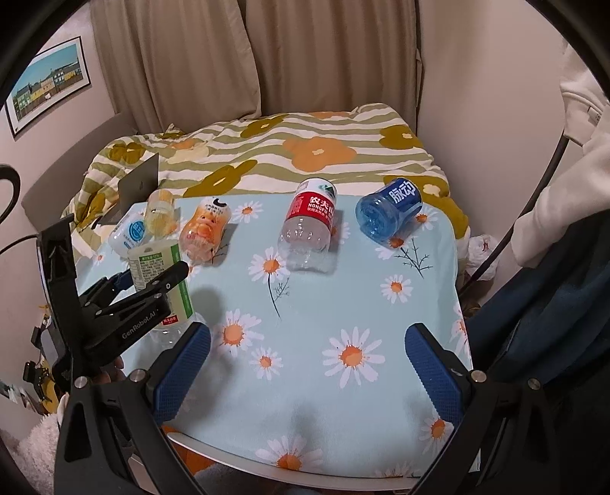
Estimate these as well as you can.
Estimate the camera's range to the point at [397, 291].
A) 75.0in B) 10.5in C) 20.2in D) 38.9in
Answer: B
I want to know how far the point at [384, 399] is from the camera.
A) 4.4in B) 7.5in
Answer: B
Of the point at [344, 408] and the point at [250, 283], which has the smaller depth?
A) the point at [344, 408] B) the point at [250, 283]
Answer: A
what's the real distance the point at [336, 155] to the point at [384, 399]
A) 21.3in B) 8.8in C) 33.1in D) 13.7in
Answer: C
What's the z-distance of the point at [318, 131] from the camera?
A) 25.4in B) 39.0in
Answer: B
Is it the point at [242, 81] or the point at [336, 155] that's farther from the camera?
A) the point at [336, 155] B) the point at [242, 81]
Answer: B
